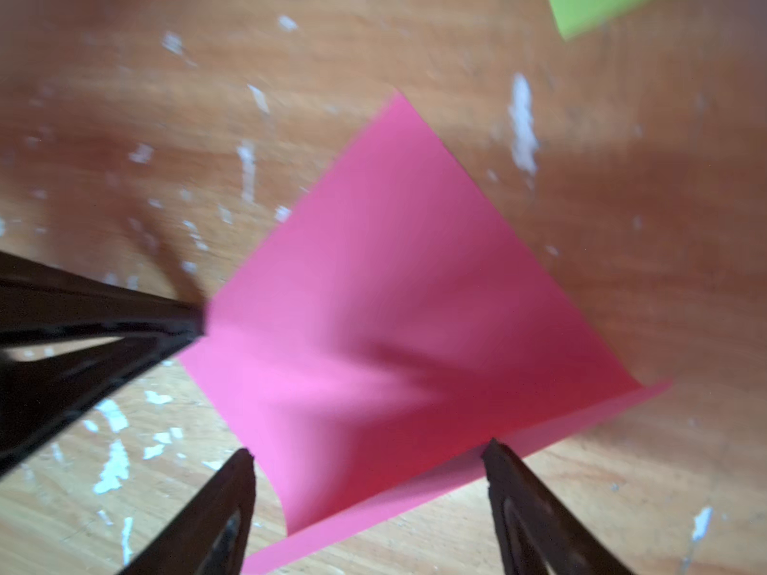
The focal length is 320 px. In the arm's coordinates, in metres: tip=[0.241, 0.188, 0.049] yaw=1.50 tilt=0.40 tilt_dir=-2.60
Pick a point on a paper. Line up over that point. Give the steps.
Paper: pixel (398, 342)
Where the gripper would land: (394, 403)
Gap right in the picture: about 0.001 m
Gap up in the picture: about 0.024 m
Picture right, in the arm's axes = (cos(yaw), sin(yaw)) = (cos(1.50), sin(1.50)) = (0.071, 0.997)
Picture up, in the arm's axes = (-sin(yaw), cos(yaw)) = (-0.997, 0.071)
Move = gap right * picture right + gap up * picture up = 0.001 * (0.071, 0.997) + 0.024 * (-0.997, 0.071) = (-0.024, 0.003) m
Goal = tip + move = (0.241, 0.188) + (-0.024, 0.003) = (0.217, 0.191) m
Distance to move = sqrt((-0.024)^2 + 0.003^2) = 0.024 m
Already lined up (within 0.02 m)? 0.024 >= 0.02, so no
